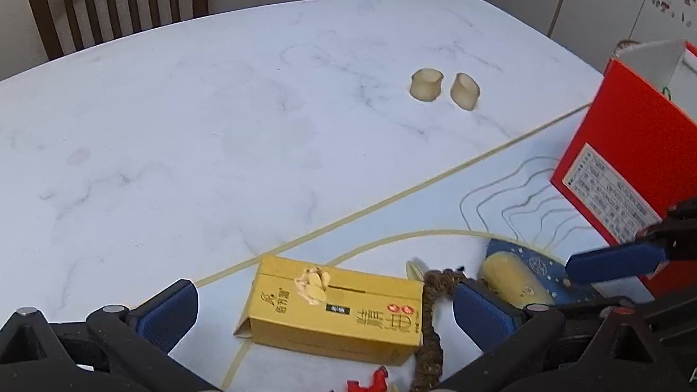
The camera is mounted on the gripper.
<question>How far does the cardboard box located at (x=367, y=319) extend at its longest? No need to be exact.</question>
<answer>71 mm</answer>
